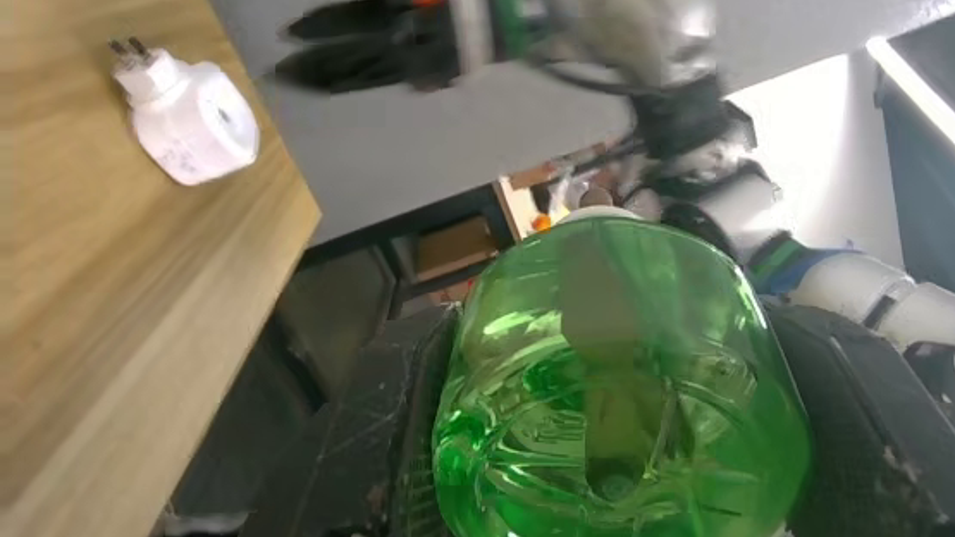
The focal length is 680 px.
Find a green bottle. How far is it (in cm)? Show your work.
Location: (622, 441)
Opposite edges: (450, 370), (808, 457)
Size in pixels = √((808 − 450)² + (457 − 370)²) = 368 px
Physical size ≈ 4.1 cm
Distance = focal length × physical size / size in pixels = 680 × 4.1 / 368 = 7.6 cm
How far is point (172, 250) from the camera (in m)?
0.366
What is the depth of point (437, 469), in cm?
7.6
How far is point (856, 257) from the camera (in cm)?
36.4
